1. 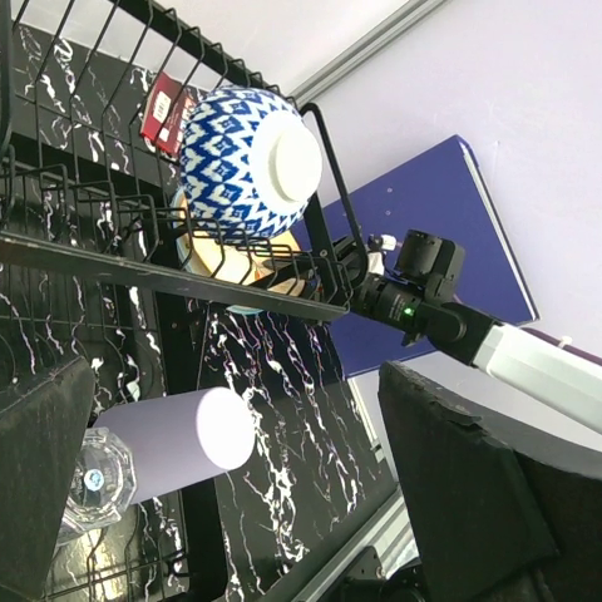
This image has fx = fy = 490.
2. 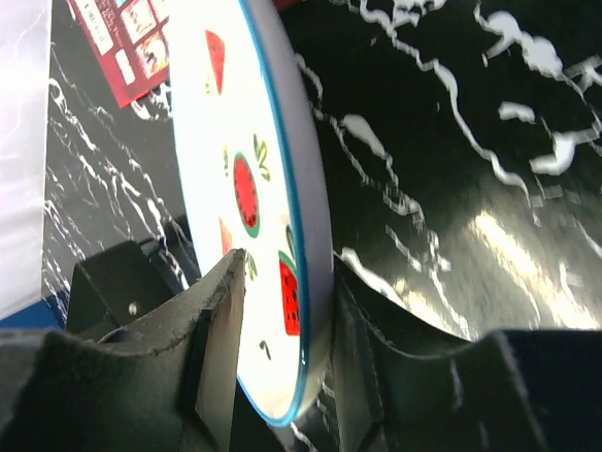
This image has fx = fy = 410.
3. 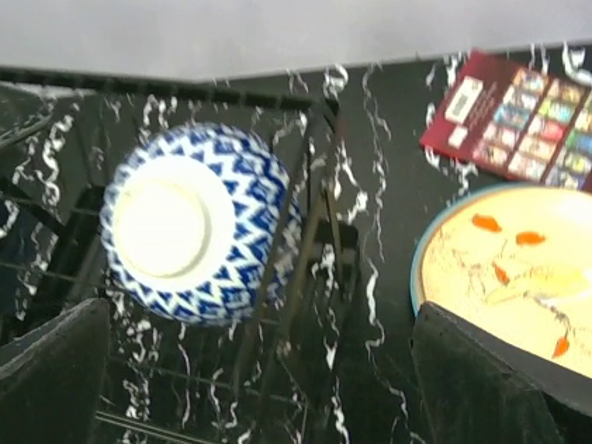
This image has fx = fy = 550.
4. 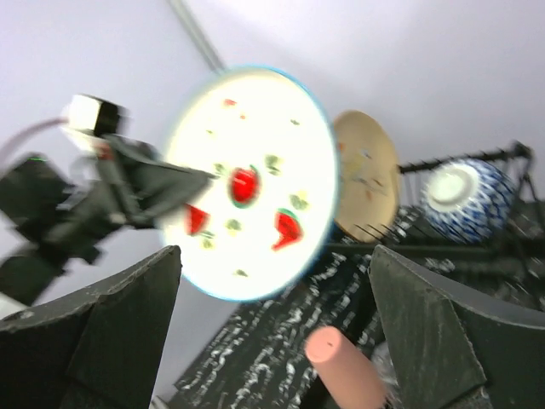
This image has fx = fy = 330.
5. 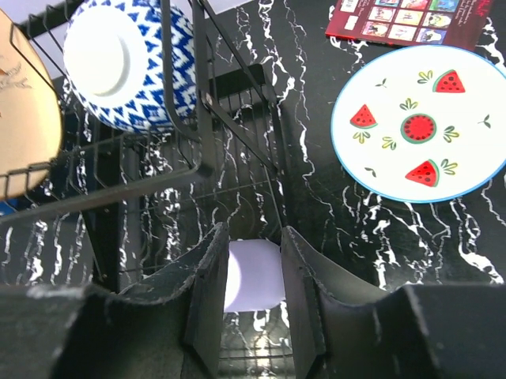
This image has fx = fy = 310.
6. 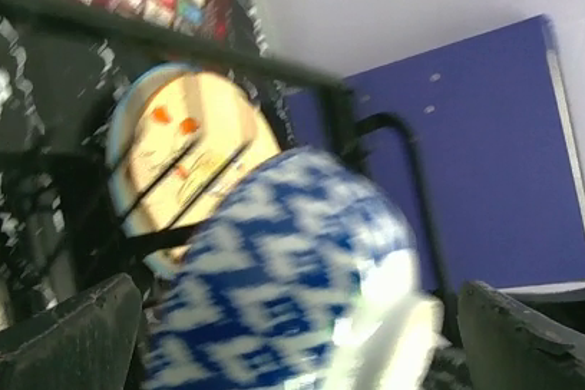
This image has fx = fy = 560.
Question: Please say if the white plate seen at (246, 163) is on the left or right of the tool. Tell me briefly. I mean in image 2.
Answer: Left, I think.

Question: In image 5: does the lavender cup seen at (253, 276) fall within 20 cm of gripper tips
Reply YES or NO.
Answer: YES

